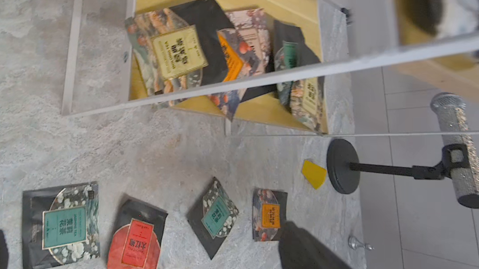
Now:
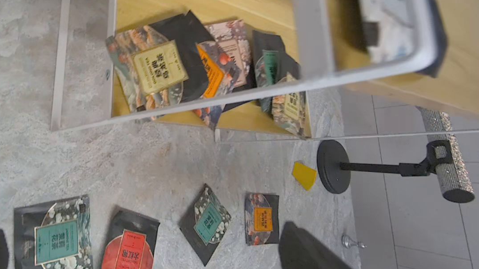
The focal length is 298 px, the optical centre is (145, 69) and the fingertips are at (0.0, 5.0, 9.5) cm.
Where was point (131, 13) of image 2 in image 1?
out of view
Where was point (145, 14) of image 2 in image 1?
out of view
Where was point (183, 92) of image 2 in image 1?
[202, 79]
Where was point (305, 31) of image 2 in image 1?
[363, 3]
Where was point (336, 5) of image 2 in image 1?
out of view
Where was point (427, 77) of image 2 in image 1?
out of view
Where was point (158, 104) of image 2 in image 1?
[177, 90]
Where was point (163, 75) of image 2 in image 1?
[182, 60]
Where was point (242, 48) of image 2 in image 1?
[262, 37]
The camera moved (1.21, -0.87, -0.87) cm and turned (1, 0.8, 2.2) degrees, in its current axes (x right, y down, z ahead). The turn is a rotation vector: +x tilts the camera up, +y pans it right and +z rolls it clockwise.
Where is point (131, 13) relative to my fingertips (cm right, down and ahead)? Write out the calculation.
Same point in image 1: out of view, so can't triangulate
Depth ≈ 26.7 cm
Right of the camera ≈ -1.3 cm
Down from the camera ≈ -4.7 cm
From the fingertips = (right, down, depth) - fingertips = (-1.3, -4.7, 26.7) - (0.0, 5.0, 9.5) = (-1.3, -9.7, 17.2) cm
Would closing now pinch that exact spot? no
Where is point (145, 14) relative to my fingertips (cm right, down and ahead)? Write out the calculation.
Same point in image 1: out of view, so can't triangulate
Depth ≈ 27.6 cm
Right of the camera ≈ 0.1 cm
Down from the camera ≈ -4.8 cm
From the fingertips = (right, down, depth) - fingertips = (0.1, -4.8, 27.6) - (0.0, 5.0, 9.5) = (0.1, -9.8, 18.1) cm
Would closing now pinch that exact spot? no
